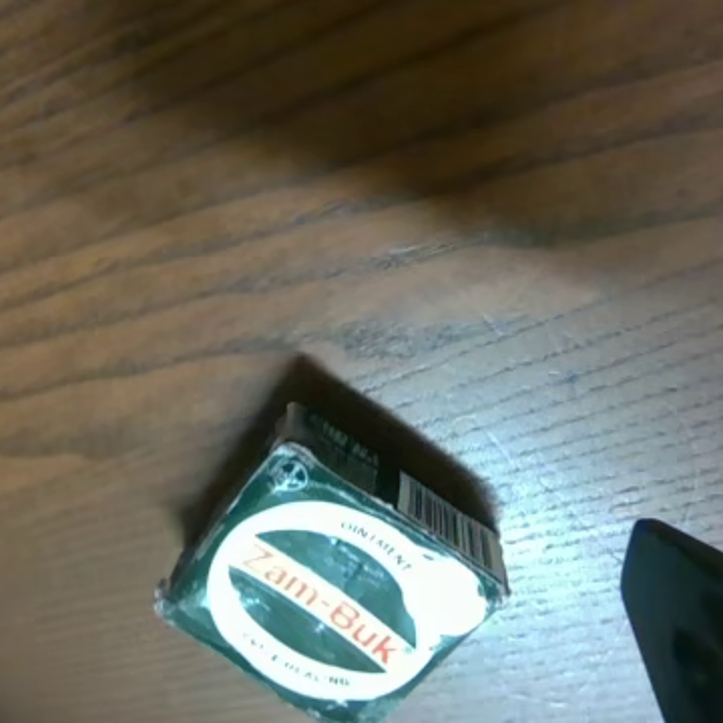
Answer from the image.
Input: What forward distance along the approach axis separates the fingertips from the green packet at <338, 581>?
A) 4.2 centimeters B) 7.7 centimeters C) 2.3 centimeters
Output: A
Input: how far left-right is the green packet at <338, 581> relative to the hand
In cm, please.
Output: right by 1.2 centimeters
